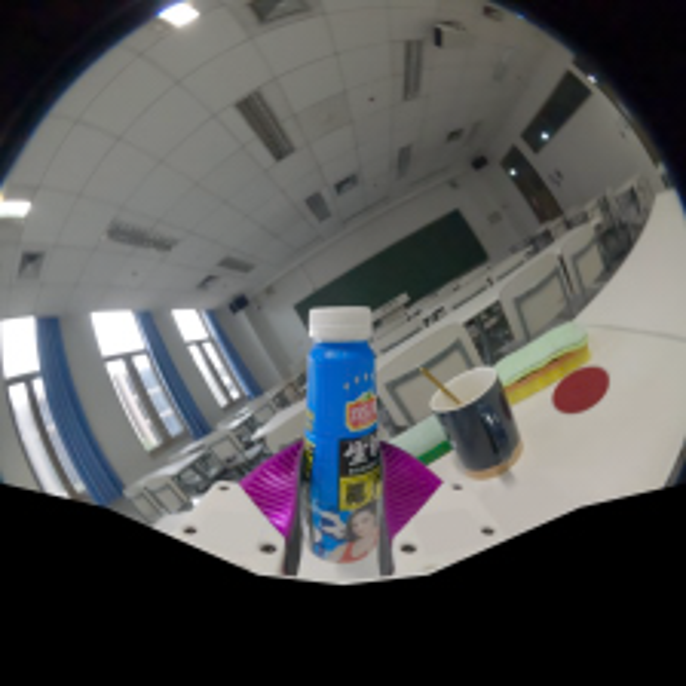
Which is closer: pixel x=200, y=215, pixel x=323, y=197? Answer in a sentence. Pixel x=200, y=215 is closer to the camera.
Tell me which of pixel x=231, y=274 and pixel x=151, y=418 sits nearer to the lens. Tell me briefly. Looks like pixel x=151, y=418.
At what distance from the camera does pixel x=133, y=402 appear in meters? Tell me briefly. Close to 2.6 m.
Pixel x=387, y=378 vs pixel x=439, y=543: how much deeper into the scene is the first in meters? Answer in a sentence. That's about 1.0 m.
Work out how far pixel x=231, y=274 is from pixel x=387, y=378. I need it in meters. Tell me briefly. 4.5 m or so.
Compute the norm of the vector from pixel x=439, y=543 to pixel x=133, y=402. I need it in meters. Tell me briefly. Straight line: 3.9 m.
